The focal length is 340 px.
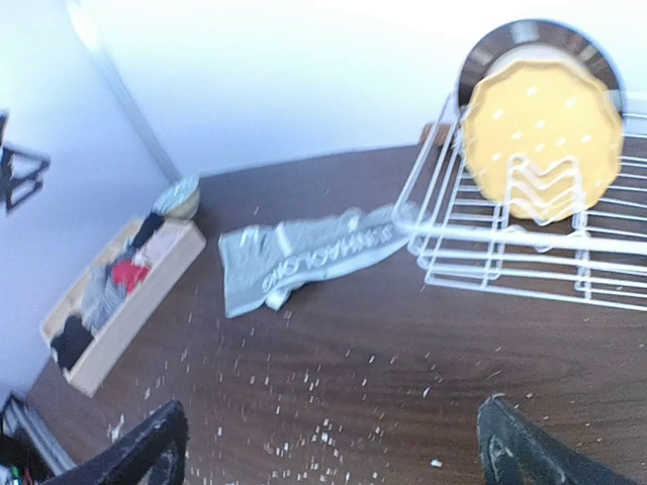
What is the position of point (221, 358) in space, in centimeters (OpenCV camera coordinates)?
(-13.1, 14.6, 39.2)

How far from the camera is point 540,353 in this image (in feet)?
0.86

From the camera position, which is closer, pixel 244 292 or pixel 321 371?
pixel 321 371

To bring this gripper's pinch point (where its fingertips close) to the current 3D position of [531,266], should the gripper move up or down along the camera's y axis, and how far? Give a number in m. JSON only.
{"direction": "up", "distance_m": 0.026}

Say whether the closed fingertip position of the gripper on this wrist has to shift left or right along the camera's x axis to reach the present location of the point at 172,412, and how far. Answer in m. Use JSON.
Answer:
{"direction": "left", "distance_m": 0.047}

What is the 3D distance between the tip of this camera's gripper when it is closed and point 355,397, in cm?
23.3

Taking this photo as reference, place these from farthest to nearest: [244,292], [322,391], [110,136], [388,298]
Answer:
[110,136] > [244,292] > [388,298] > [322,391]

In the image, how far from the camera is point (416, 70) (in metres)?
0.51

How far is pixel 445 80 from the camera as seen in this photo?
1.664 feet

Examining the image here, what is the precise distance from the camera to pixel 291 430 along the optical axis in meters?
0.30

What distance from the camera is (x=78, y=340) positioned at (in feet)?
1.42

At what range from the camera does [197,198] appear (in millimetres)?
691

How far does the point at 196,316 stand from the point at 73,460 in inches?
11.94

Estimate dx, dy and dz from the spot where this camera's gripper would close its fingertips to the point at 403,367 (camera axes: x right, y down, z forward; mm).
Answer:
(71, 67, 217)

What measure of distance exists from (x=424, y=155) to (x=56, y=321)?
77.9cm

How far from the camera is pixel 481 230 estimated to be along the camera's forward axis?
1.234 ft

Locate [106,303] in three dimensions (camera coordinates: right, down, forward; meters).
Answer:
(-0.358, 0.103, 0.470)

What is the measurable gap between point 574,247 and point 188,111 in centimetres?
80.6

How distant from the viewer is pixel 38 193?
568 mm

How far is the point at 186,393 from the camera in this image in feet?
1.20

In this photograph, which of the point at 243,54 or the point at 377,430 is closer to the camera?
the point at 377,430

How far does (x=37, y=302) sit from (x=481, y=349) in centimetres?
82.7

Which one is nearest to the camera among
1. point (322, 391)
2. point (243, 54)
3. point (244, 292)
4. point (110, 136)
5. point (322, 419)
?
point (322, 419)

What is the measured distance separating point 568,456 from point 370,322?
0.31m

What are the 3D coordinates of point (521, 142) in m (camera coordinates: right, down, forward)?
(0.227, -0.114, 0.349)

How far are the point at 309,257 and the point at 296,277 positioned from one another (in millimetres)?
31
